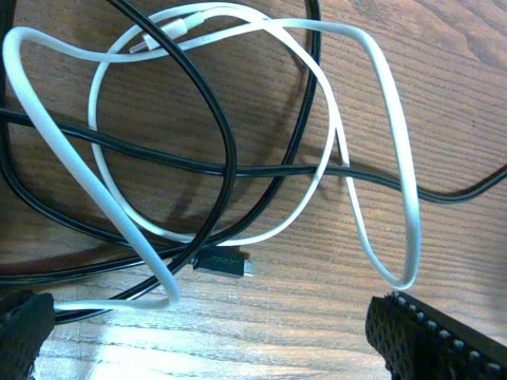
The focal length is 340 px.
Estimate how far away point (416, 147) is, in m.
0.18
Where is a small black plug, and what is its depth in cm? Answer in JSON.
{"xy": [221, 262], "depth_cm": 14.2}
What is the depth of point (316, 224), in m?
0.17
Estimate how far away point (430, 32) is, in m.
0.18
